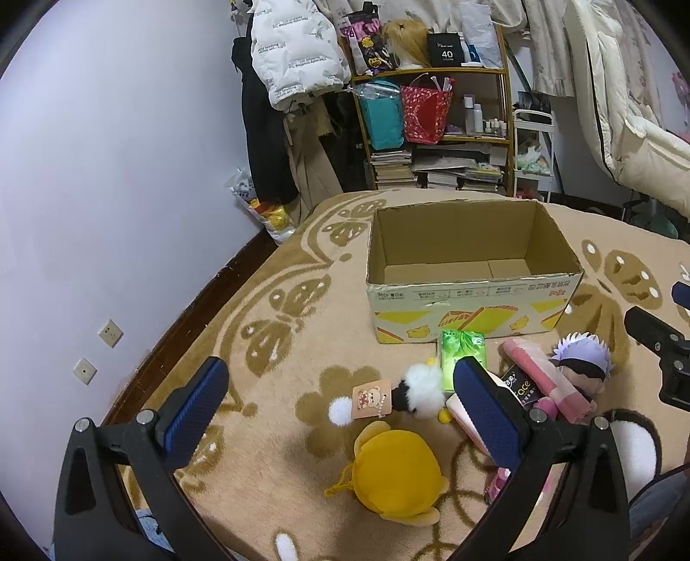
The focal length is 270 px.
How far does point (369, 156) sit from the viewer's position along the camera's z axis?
1155 mm

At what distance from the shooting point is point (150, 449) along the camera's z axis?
0.154 ft

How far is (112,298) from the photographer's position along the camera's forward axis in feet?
2.471

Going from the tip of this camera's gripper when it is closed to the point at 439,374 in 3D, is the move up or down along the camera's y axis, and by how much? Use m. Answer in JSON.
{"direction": "down", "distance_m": 0.060}

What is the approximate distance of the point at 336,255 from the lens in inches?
19.93

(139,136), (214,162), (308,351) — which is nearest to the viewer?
(308,351)

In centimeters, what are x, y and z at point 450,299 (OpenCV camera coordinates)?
(10.9, 1.8, 25.0)

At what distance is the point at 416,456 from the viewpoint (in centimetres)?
19.1

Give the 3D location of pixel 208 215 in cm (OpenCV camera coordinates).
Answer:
(-62.0, -31.0, 110.3)

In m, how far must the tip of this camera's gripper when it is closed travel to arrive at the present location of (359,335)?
0.224

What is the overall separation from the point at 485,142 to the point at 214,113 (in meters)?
1.249

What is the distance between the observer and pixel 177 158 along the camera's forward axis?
89.4 cm

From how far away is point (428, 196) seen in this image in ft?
1.974

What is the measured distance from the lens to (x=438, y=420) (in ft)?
0.800

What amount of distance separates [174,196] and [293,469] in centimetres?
111.9

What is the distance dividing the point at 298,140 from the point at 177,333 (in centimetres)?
103.0

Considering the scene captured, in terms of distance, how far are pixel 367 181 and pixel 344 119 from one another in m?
0.356

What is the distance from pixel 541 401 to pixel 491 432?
199mm

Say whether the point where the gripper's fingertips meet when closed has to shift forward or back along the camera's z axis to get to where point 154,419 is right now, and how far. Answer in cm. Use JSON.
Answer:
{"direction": "back", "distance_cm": 7.2}

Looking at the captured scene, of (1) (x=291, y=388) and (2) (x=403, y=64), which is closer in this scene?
(1) (x=291, y=388)

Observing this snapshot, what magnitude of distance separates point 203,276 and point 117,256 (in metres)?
0.460

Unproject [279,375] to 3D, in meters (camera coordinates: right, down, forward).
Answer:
(-0.081, 0.123, 0.327)

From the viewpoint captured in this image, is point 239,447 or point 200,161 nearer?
point 239,447

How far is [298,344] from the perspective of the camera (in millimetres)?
359

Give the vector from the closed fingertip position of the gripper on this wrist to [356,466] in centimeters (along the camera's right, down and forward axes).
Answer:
(1.4, 13.1, 6.7)

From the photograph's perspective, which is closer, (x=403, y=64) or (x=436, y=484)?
(x=436, y=484)

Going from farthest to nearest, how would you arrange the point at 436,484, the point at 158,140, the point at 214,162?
the point at 214,162, the point at 158,140, the point at 436,484
